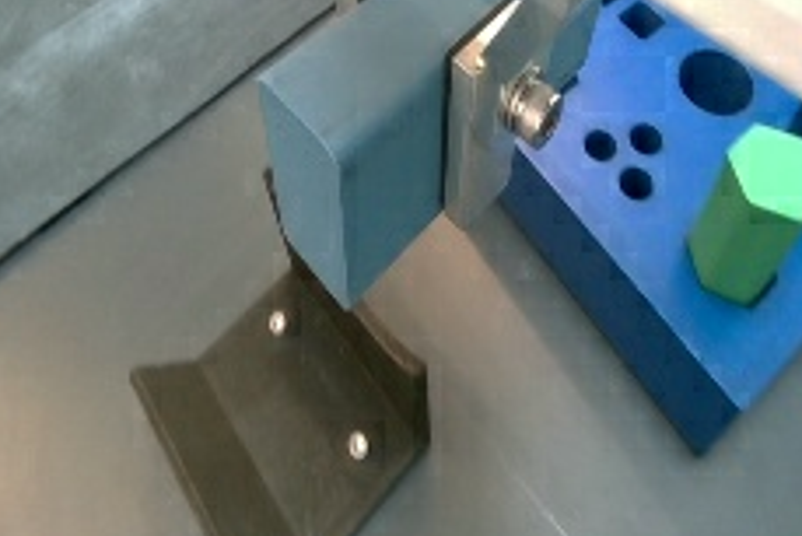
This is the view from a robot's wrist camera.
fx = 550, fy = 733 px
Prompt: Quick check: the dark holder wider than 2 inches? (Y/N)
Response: Y

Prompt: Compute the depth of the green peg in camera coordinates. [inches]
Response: 8.9 inches

